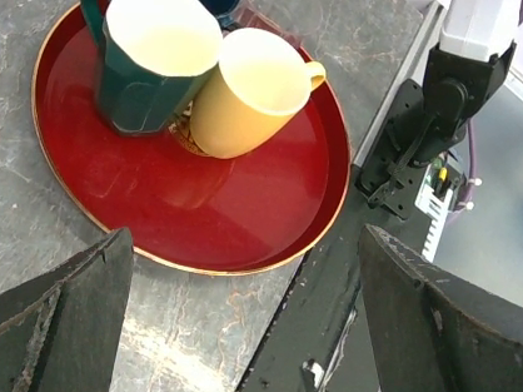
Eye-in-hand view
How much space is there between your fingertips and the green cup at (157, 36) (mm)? 230 mm
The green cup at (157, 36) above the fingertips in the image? Yes
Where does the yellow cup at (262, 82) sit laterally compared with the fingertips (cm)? Right: 1.1 cm
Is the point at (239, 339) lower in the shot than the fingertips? Yes
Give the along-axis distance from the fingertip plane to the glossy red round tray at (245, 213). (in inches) 7.0 in
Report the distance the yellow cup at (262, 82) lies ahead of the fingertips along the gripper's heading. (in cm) 21.7 cm
